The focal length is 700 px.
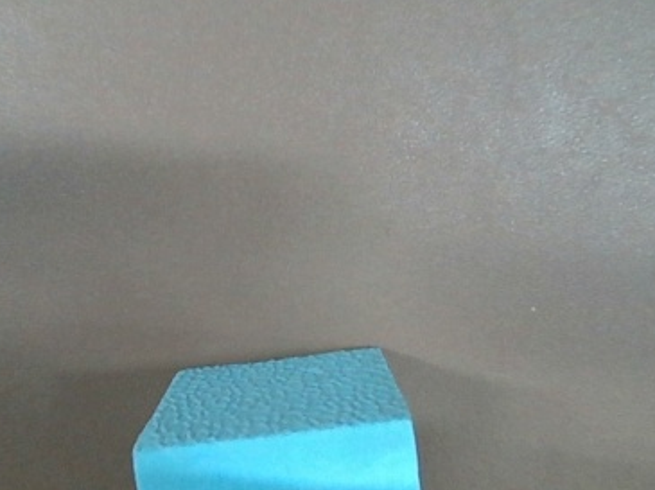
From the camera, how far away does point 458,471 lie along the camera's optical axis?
203mm

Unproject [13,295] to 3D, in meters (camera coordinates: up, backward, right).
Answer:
(-0.014, -0.192, -0.089)

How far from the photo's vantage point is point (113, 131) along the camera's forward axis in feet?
0.61

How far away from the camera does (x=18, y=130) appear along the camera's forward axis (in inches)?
7.34

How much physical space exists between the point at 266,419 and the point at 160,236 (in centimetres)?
6.6

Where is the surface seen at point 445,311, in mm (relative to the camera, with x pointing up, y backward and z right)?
(-19, -197, 33)

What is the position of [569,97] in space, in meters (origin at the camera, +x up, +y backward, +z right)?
(0.039, -0.190, 0.065)

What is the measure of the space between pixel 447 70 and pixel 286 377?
0.09m

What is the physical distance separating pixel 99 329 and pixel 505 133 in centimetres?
12.5

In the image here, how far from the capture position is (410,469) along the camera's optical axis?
0.14m

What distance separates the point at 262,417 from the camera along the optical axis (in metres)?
0.15

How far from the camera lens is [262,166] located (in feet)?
0.62

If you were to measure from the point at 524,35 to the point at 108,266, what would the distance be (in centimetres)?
12.9

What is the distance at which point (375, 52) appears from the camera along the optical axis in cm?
18.7

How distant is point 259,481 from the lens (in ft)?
0.46

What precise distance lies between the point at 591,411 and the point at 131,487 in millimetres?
136

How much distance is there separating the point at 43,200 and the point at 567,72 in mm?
146

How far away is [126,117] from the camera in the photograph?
0.19 metres
